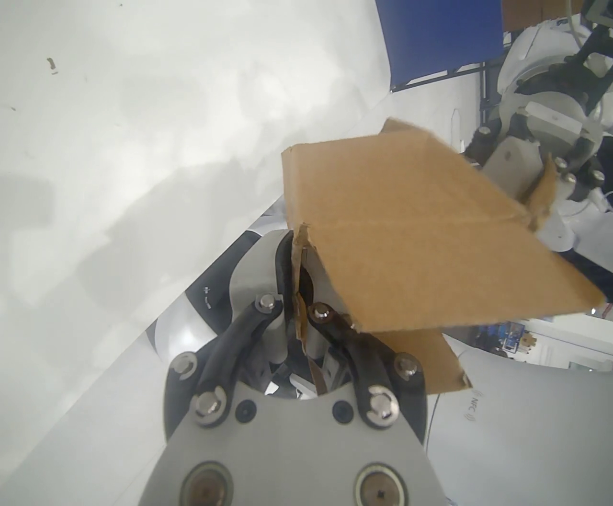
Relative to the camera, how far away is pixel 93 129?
0.17 metres

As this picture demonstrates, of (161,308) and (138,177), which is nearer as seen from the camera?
(138,177)

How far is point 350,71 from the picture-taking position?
0.37 meters

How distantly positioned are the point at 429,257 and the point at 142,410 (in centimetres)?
107.8

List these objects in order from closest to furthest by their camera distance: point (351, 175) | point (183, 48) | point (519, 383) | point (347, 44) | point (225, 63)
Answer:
point (351, 175)
point (183, 48)
point (225, 63)
point (519, 383)
point (347, 44)

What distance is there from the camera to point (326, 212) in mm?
96

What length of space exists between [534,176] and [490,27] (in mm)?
499

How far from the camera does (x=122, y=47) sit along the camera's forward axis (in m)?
0.17

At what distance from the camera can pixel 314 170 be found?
0.11 meters

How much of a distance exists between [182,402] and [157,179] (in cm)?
21.3

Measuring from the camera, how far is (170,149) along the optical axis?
0.21m

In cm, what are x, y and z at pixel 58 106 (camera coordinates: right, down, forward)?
(-18.0, -11.0, 15.6)

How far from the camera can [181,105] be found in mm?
215

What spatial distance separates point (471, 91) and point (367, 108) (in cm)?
398.3

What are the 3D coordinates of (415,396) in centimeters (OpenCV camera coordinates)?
(3.4, 4.2, 6.5)

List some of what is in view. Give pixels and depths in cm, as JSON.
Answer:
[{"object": "carton", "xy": [407, 249], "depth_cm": 8.3}]

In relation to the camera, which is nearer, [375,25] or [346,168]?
[346,168]

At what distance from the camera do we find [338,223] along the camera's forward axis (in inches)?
3.63
